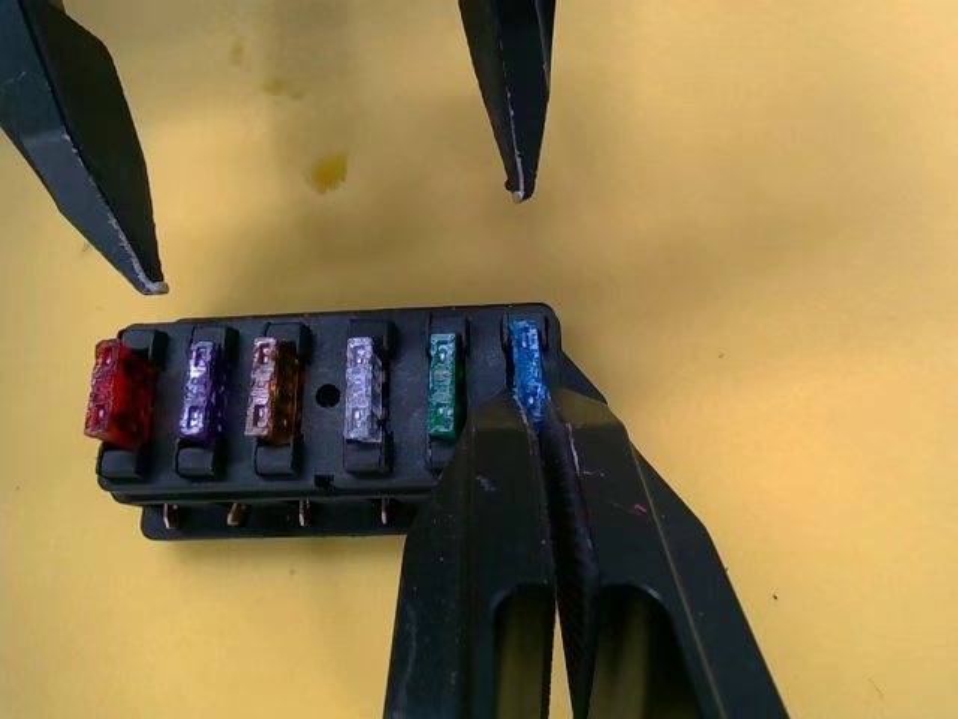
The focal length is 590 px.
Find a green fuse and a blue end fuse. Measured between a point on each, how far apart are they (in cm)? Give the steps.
Green fuse: at (443, 345), depth: about 11.1 cm
Blue end fuse: at (530, 390), depth: about 10.1 cm
Offset in the image plane: about 1.7 cm
Depth offset = 11.1 - 10.1 = 1.0 cm
Total distance = sqrt(offset in the image plane^2 + depth offset^2) = sqrt(1.7^2 + 1.0^2) = 2.0 cm
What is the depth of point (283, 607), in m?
0.126
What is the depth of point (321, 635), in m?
0.124
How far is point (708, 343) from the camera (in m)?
0.139
